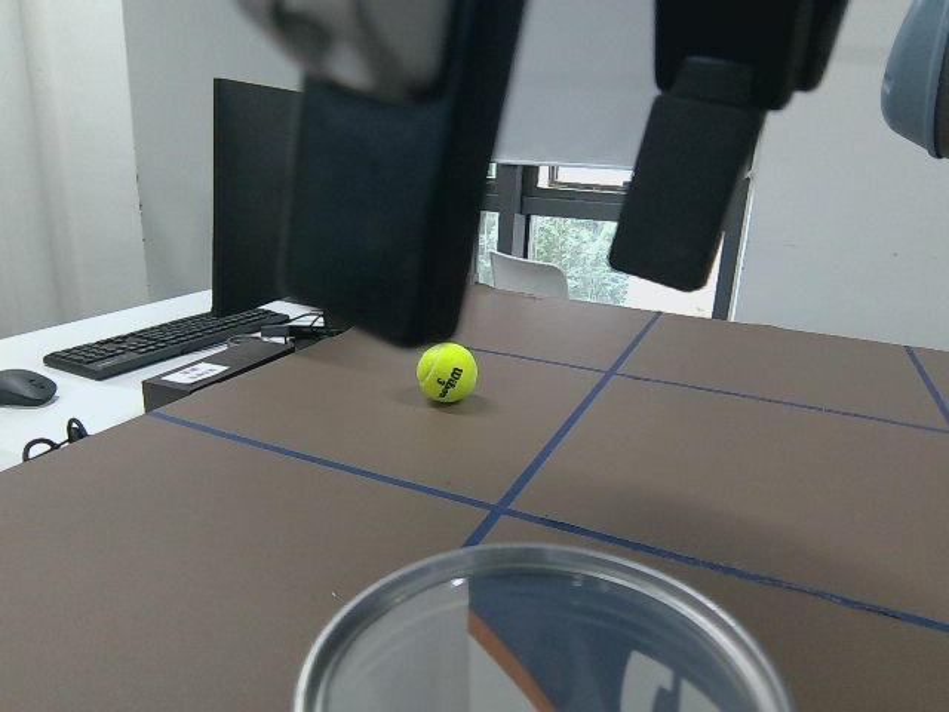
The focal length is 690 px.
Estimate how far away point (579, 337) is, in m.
1.069
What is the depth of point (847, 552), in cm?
53.4
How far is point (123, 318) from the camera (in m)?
1.389
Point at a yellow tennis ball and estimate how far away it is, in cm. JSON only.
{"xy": [447, 370], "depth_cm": 75.9}
